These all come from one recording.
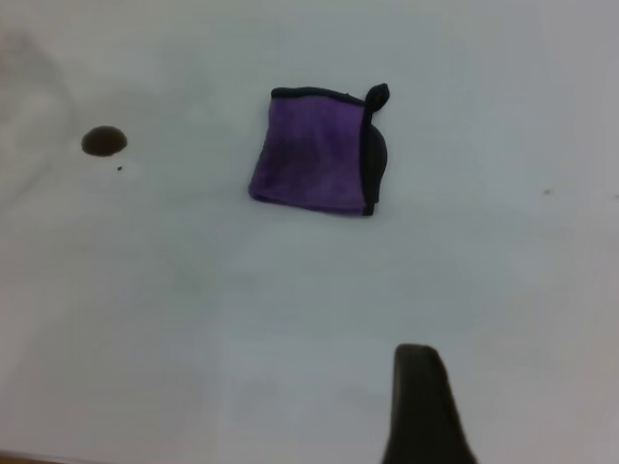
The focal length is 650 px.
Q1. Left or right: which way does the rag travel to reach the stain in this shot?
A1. left

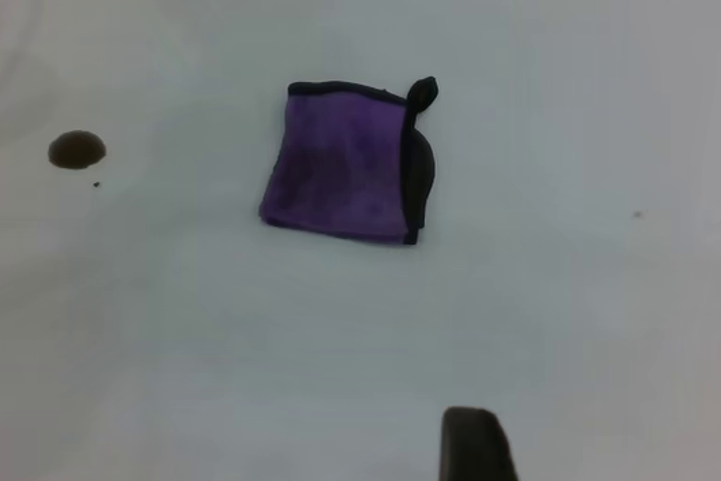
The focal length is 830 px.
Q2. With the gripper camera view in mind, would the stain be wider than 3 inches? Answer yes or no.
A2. No.

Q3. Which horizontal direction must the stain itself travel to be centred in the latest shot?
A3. right

